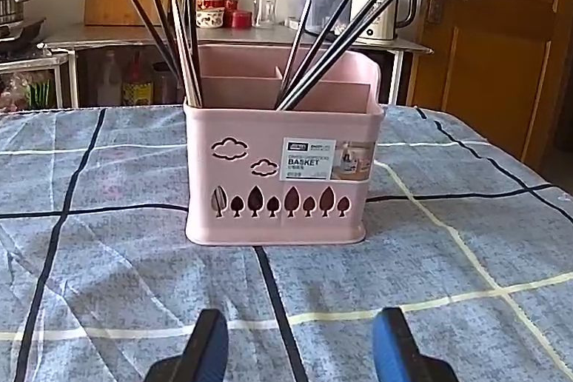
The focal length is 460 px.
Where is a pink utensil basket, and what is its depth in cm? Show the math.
Pixel: (273, 177)
Opposite edges: (187, 144), (375, 144)
Apparent size = 375 − 187 = 188 px
Real size ≈ 13.8 cm
Distance = focal length × real size / apparent size = 460 × 13.8 / 188 = 33.8 cm
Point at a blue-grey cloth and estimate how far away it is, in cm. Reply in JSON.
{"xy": [30, 277], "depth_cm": 28.3}
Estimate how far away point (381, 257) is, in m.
0.35
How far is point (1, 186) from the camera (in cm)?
39.2
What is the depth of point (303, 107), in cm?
36.0
